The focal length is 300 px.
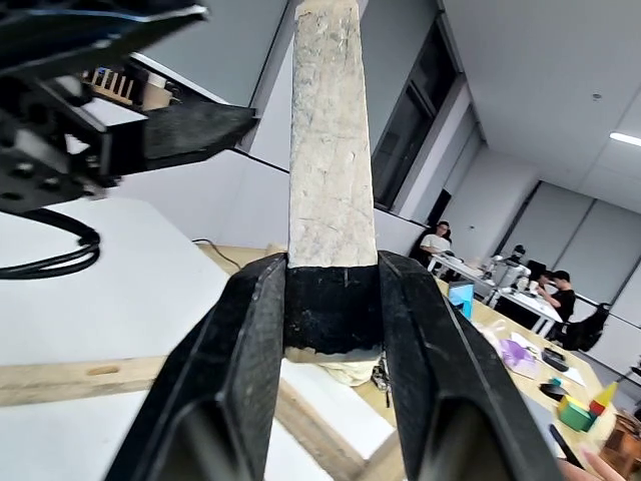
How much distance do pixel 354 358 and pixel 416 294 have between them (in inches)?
1.23

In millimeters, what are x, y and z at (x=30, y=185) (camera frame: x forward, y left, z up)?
(119, 116, 26)

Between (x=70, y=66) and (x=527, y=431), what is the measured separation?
0.134 m

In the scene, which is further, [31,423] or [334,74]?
[31,423]

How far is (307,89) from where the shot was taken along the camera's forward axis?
0.360 feet

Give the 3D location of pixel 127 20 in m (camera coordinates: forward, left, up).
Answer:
(0.076, 0.050, 0.058)

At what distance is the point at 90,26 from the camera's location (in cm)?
7.6

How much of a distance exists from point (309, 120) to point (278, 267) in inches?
2.16

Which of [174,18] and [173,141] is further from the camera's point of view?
[173,141]

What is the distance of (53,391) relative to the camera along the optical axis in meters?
0.312

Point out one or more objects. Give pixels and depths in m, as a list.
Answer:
- wooden bar (329, 149): 0.103 m

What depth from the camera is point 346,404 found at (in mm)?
494

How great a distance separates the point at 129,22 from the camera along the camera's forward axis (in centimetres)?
7.6

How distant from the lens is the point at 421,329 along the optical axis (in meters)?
0.061

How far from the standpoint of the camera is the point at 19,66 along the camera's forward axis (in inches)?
3.24

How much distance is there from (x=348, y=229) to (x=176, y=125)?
0.082 meters

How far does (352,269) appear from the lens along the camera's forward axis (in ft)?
0.296

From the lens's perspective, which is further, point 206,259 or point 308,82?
point 206,259
